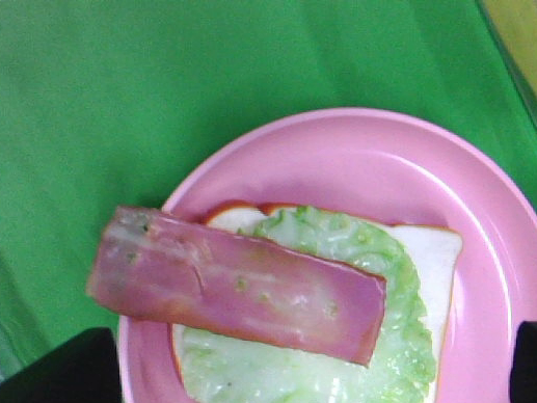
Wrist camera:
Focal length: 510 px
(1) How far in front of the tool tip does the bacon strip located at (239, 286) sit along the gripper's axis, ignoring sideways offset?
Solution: About 0.095 metres
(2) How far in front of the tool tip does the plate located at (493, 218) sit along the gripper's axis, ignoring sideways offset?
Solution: About 0.143 metres
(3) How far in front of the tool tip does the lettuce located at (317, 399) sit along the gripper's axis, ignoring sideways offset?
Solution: About 0.088 metres
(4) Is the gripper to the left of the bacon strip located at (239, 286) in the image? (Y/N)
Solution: N
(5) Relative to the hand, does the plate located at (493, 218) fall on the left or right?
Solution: Right
